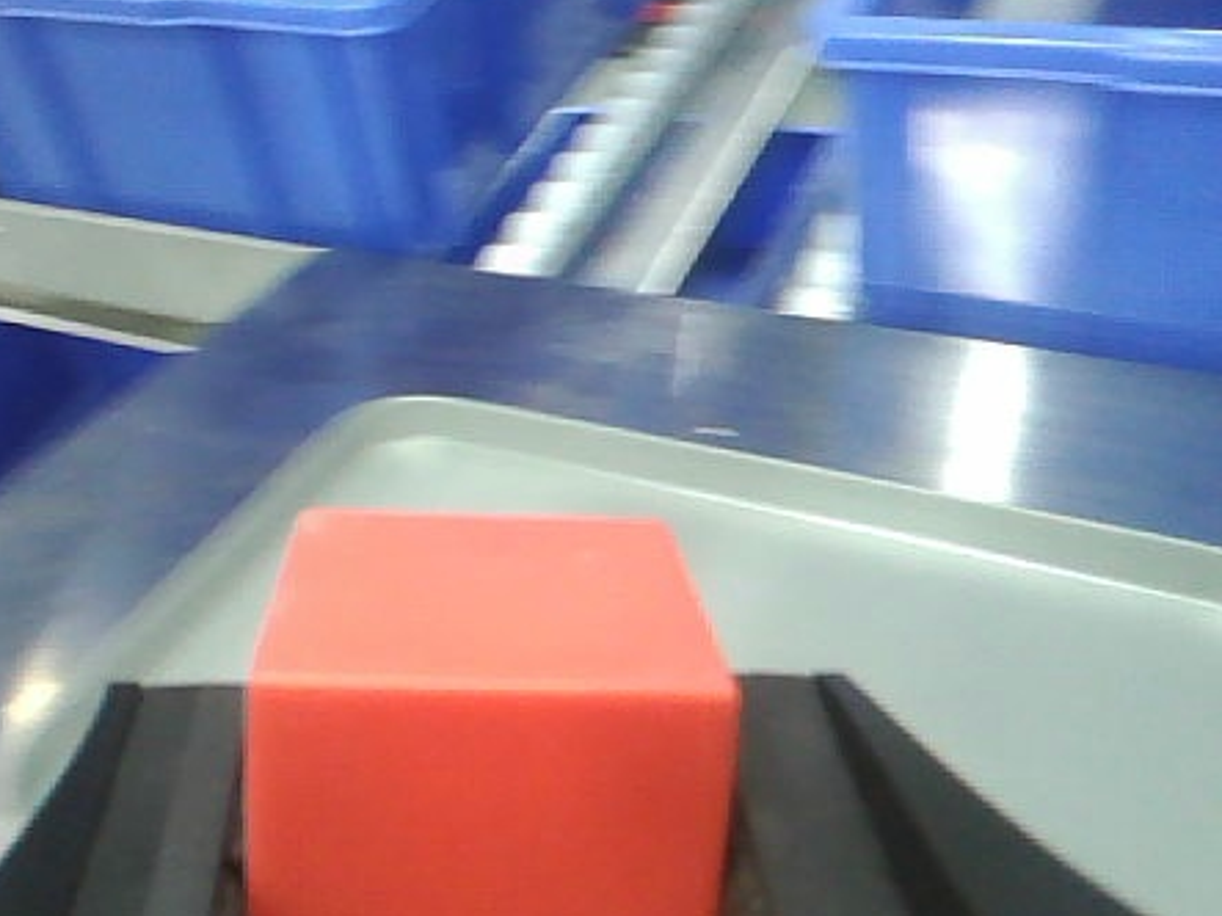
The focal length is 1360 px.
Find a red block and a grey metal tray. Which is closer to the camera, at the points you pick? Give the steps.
Red block: at (489, 793), depth ≈ 9.6 cm
Grey metal tray: at (1027, 644), depth ≈ 42.3 cm
Compare the depths: 9.6 < 42.3
Closer to the camera: red block
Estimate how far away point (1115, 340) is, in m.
0.58
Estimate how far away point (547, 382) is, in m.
0.57
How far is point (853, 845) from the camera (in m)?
0.10
